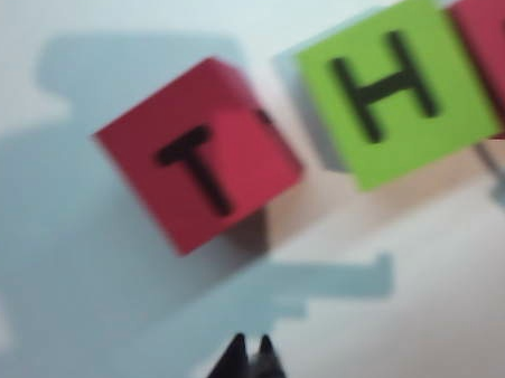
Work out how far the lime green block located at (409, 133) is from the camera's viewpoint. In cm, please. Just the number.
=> 16.5
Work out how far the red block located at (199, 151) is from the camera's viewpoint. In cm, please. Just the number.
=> 16.9
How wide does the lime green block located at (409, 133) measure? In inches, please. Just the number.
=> 2.0
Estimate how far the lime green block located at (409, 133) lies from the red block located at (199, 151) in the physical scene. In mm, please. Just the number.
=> 69
